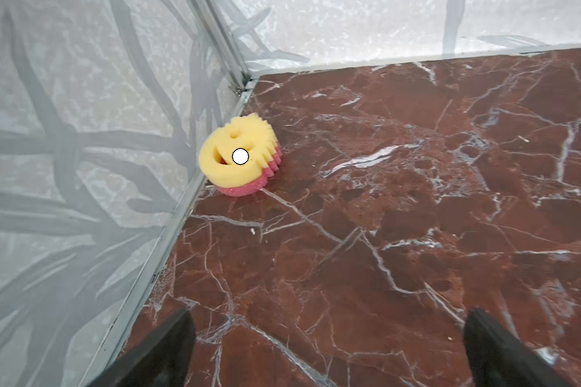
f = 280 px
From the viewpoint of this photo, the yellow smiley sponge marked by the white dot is 13.4 in away.
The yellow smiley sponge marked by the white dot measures 3.9 in across.
